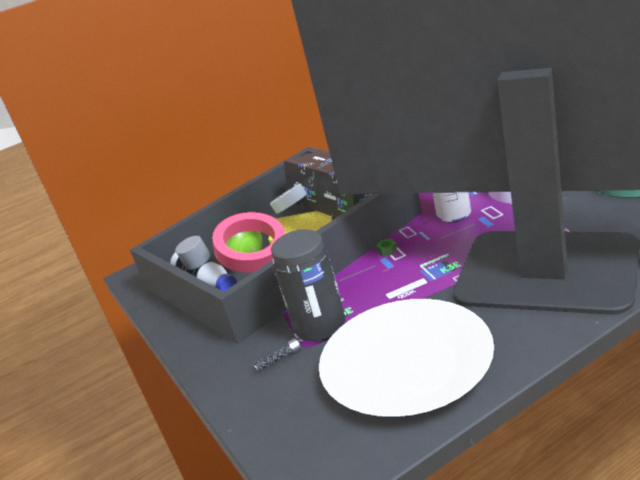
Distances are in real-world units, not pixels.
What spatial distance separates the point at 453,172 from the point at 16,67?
77.8 centimetres

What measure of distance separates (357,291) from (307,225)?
0.601 feet

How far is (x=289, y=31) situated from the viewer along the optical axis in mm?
1464

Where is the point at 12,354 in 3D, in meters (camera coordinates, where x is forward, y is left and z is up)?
(2.711, 1.150, -0.428)

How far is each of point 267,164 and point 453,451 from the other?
0.904 m

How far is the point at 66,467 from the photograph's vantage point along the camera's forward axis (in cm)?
211.3

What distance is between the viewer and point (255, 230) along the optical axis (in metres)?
1.100

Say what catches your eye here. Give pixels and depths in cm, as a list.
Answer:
- jar (308, 284): 89.2 cm
- cylinder (192, 252): 107.3 cm

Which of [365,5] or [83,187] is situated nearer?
[365,5]

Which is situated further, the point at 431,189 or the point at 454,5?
the point at 431,189

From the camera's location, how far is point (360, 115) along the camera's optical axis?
0.931 metres

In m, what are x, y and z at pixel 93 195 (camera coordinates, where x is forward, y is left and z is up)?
(1.369, 0.428, 0.084)

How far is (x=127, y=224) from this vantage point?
1422 millimetres

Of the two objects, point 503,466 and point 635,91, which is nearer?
point 635,91

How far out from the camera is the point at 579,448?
68.64 inches

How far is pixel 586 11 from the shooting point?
0.757 metres

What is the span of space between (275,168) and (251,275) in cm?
33.7

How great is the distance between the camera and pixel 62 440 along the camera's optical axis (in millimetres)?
2220
